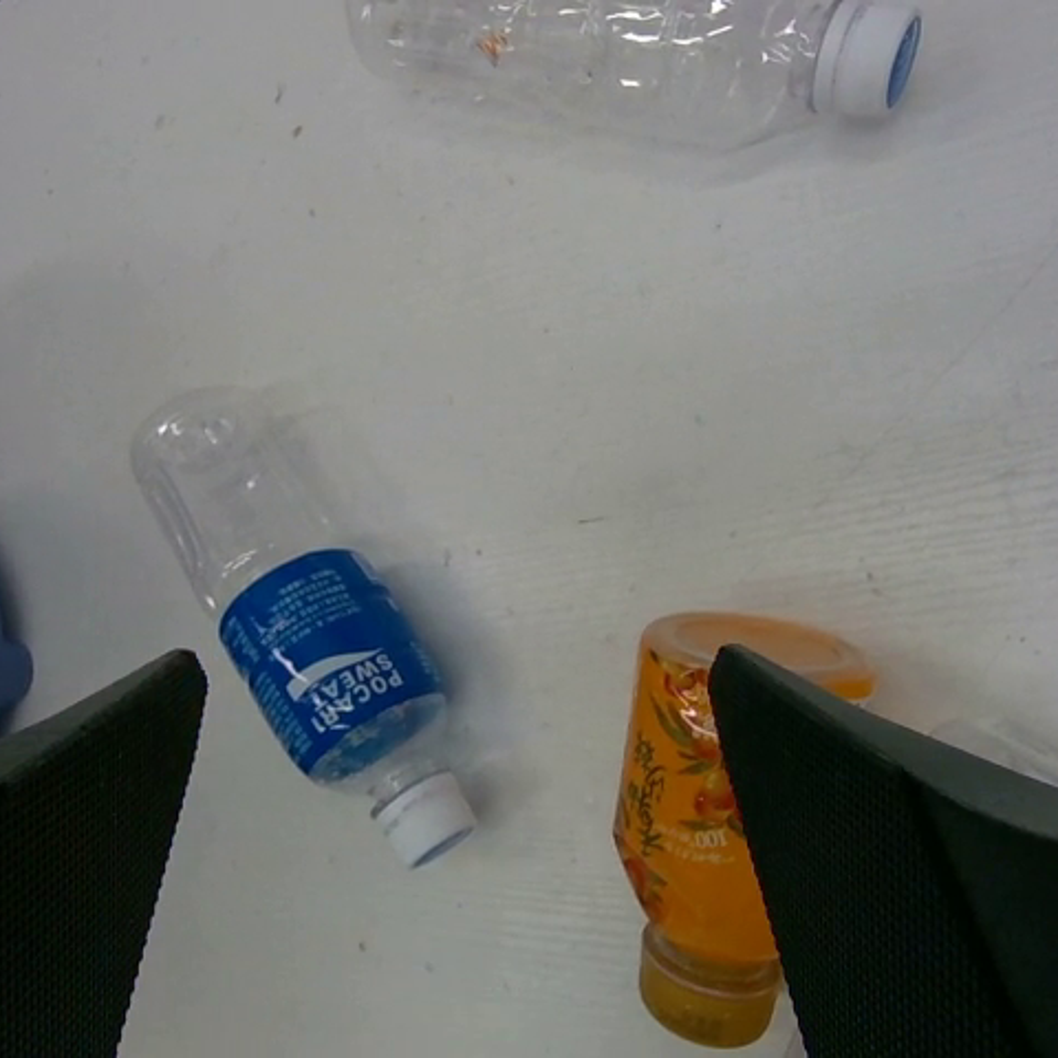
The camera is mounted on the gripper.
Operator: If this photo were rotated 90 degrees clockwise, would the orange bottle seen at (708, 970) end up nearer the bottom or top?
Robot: Bottom
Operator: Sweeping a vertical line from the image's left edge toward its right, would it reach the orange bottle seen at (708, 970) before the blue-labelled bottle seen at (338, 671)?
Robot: No
